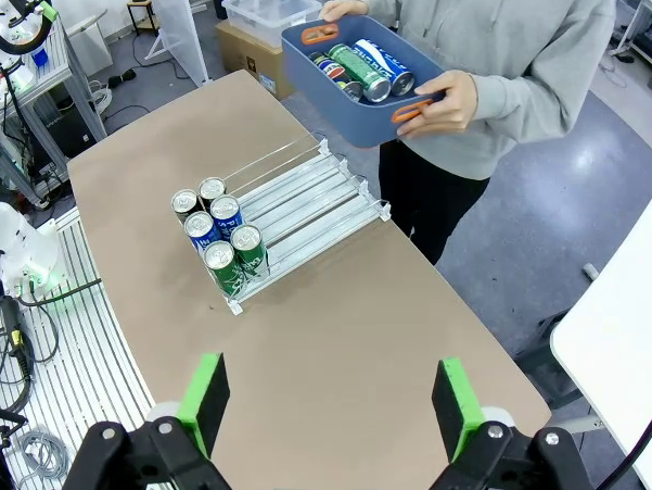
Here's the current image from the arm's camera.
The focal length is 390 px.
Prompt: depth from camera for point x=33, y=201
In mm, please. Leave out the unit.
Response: 1763

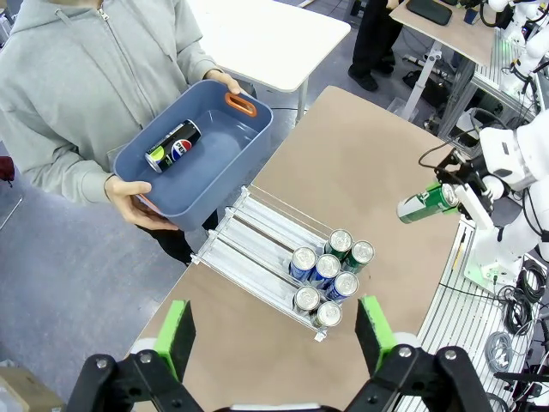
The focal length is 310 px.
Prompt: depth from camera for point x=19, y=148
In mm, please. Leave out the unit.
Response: 436

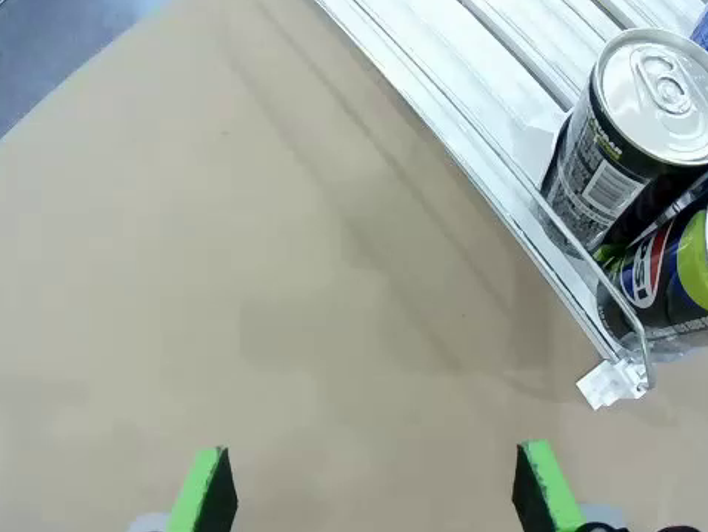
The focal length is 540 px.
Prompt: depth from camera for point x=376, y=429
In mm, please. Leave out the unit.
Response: 254

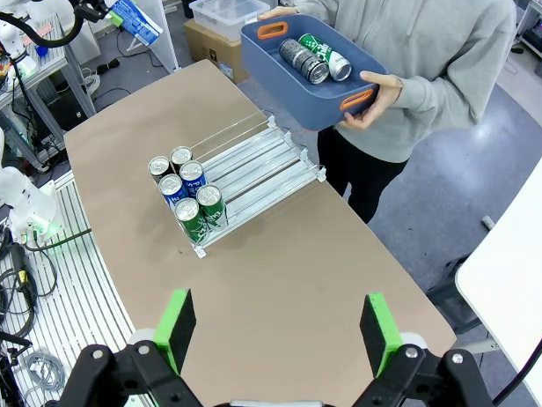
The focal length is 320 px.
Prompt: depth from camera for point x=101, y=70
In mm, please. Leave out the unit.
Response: 2425

